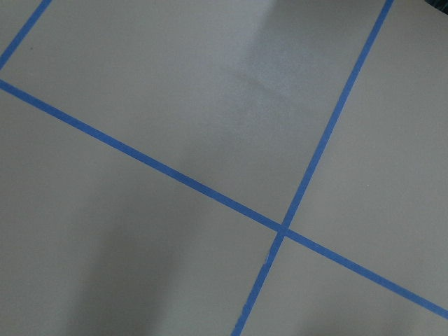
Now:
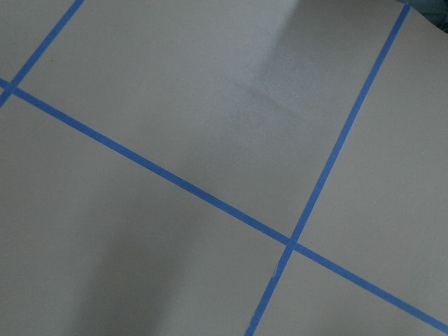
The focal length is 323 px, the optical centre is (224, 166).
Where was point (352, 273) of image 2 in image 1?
[345, 258]
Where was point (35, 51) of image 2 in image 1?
[13, 40]
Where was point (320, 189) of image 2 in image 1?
[312, 174]
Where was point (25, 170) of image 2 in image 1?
[7, 162]
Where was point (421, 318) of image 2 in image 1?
[416, 301]
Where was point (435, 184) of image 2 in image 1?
[429, 165]
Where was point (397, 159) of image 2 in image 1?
[390, 141]
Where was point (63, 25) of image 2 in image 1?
[41, 12]
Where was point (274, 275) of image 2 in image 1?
[265, 262]
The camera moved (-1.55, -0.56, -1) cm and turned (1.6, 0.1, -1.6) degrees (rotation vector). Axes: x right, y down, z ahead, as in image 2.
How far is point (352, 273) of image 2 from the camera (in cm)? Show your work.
In image 1: (345, 258)
Lens distortion: small
With the camera's turn undone = (345, 258) rotated by (-1.6, -0.1, 1.6) degrees = (343, 271)
Disparity in x = 343 − 352 = -9 px, too small to triangulate
Estimated depth ≈ 41.2 cm
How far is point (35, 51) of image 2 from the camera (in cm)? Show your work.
In image 1: (13, 40)
Lens distortion: small
With the camera's turn undone = (13, 40) rotated by (-1.6, -0.1, 1.6) degrees = (18, 44)
Disparity in x = 18 − 35 = -17 px
Pixels from centre = 18 − 224 = -206 px
Depth = (focal length × move right − pixels from centre × move ahead) / disparity = (323 × (-1.55) − (-206) × (-1)) / (-17) = (-500.65 − 206) / (-17) = -706.65 / (-17) = 41.6 cm
